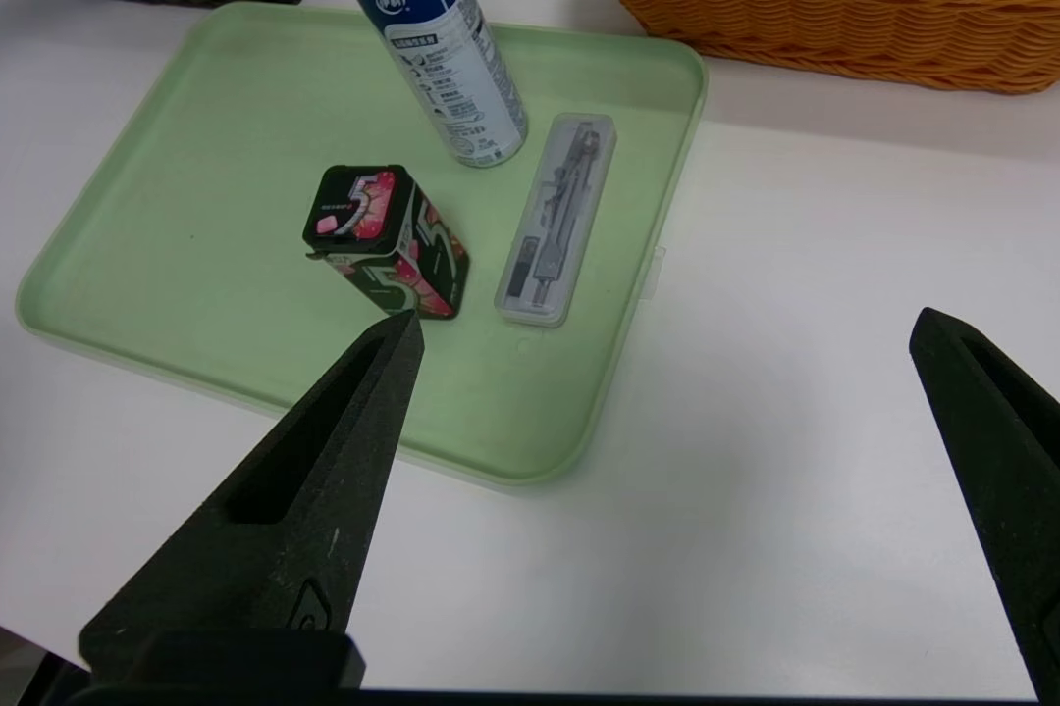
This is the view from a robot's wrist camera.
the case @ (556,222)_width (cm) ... 4
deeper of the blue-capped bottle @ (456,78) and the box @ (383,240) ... blue-capped bottle
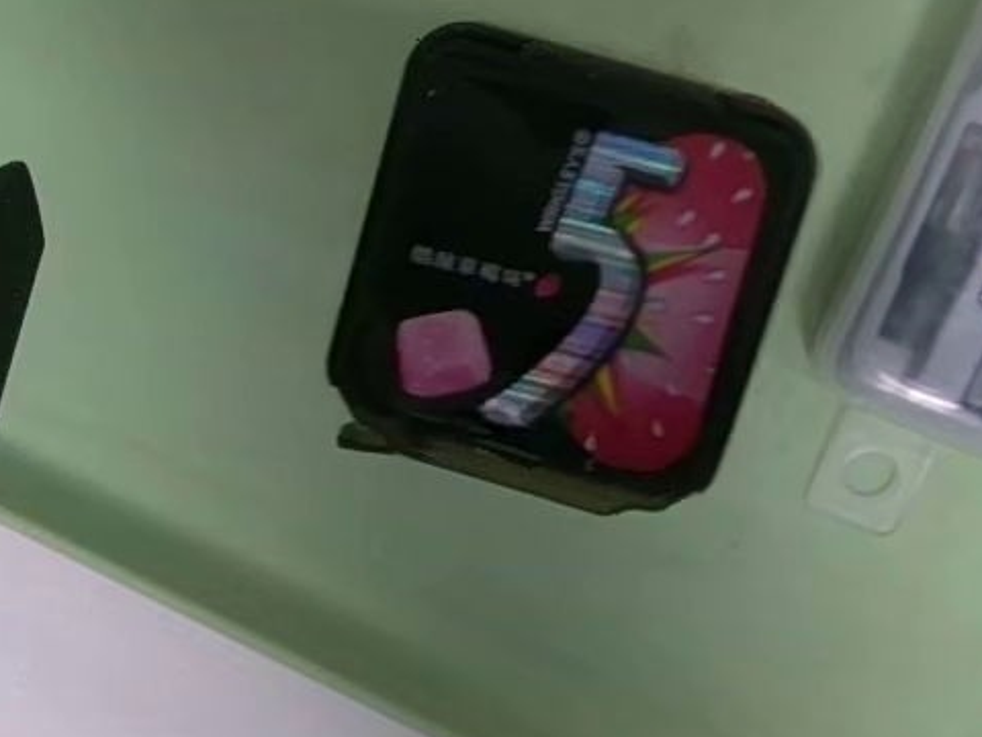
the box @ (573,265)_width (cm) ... 4
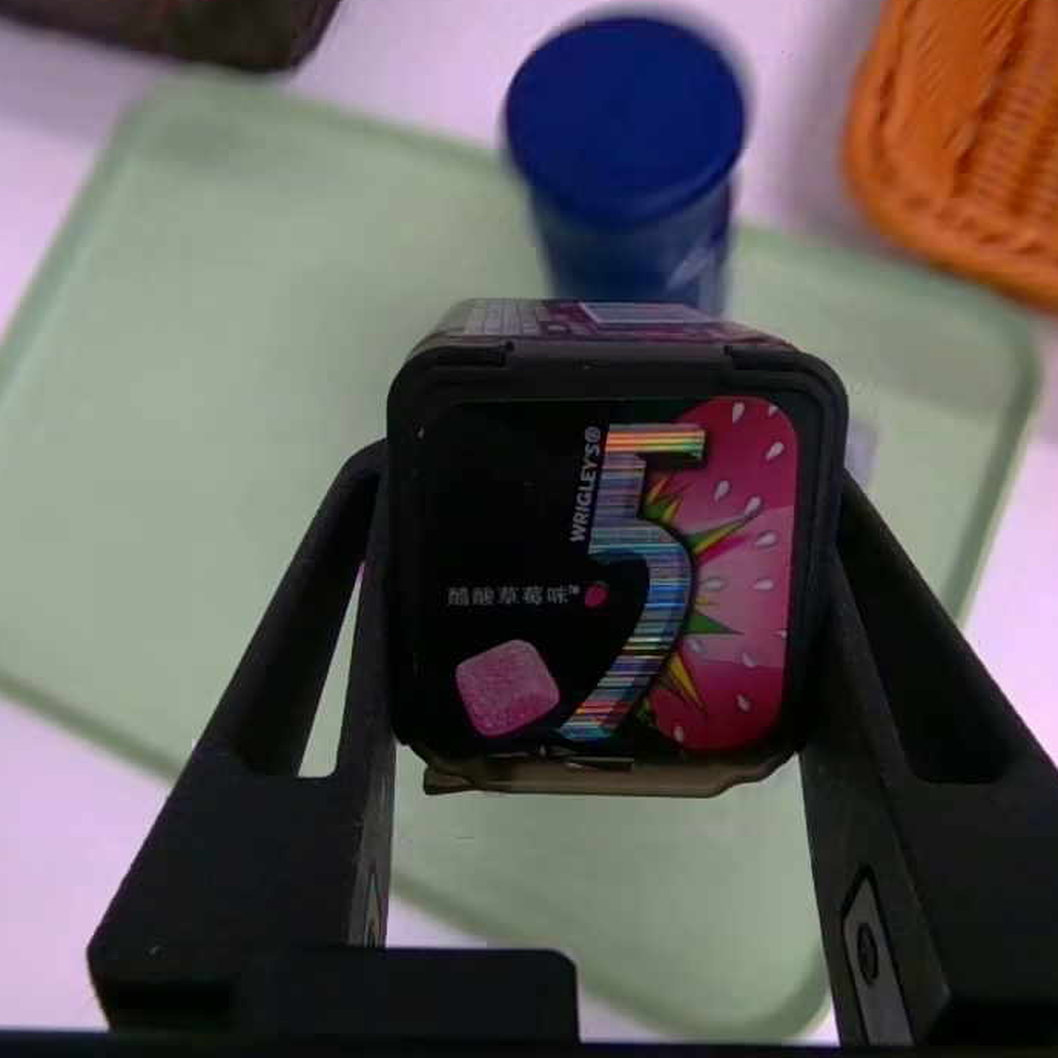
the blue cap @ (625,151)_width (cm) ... 5
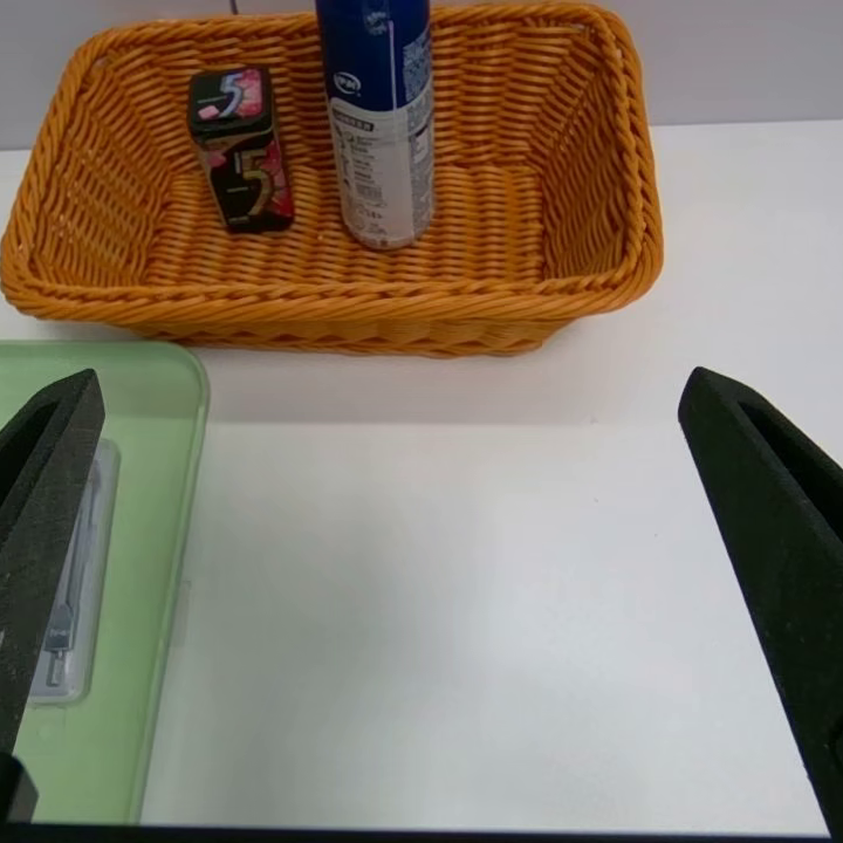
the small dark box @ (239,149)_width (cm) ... 4
